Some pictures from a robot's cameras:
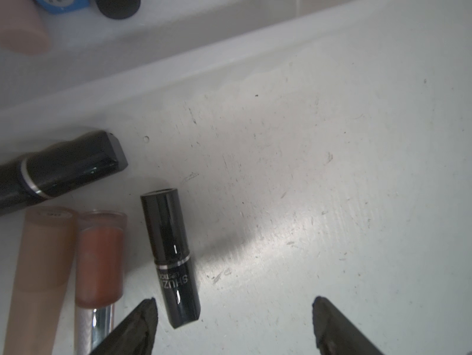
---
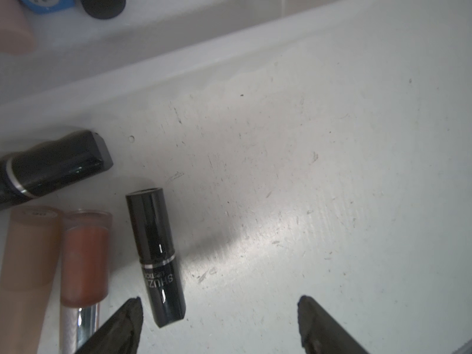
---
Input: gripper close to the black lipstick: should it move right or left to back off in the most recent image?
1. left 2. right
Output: 2.
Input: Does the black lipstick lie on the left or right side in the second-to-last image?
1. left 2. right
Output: 1.
